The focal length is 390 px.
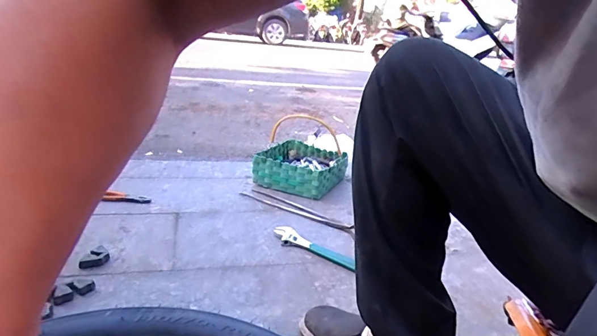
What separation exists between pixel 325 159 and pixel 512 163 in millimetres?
1181

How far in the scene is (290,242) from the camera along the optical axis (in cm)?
102.3

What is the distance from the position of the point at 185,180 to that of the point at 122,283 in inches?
25.59

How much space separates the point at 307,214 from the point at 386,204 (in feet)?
2.267

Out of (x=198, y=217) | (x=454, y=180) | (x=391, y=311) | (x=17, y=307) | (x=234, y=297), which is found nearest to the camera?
(x=17, y=307)

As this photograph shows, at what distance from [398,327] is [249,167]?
1.144m

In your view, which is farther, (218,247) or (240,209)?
(240,209)

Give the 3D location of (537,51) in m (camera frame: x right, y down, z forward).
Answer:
(0.135, -0.066, 0.221)

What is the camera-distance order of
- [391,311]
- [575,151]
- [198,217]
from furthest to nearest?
[198,217], [391,311], [575,151]

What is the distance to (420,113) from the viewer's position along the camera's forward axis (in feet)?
1.641

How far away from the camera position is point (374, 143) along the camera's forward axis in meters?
0.540

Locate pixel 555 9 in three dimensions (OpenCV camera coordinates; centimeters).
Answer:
(12.7, -7.8, 19.5)

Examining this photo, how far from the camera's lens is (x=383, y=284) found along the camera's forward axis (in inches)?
21.49

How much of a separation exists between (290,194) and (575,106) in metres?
1.193

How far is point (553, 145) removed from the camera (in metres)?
0.242

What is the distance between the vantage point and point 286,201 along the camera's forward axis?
1322mm

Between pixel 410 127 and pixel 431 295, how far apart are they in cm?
23.6

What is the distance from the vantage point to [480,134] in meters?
0.467

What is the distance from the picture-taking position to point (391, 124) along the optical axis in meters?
0.514

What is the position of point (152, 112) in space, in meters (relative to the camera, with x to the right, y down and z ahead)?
(-0.085, -0.033, 0.230)

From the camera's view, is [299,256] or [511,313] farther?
[299,256]

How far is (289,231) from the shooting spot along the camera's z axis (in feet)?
3.483

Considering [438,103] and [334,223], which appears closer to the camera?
[438,103]
